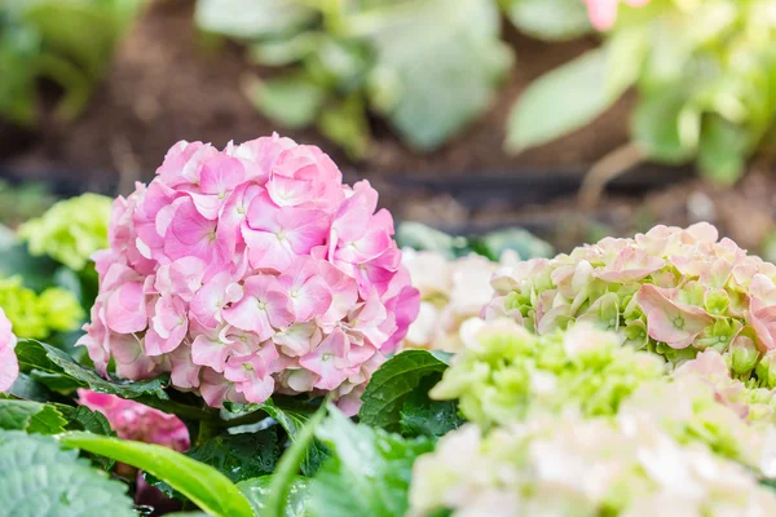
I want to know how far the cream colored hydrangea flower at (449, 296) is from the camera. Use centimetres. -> 87.8cm
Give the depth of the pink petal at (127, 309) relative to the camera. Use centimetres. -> 72.8cm
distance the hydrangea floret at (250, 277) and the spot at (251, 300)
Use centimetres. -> 1.2cm
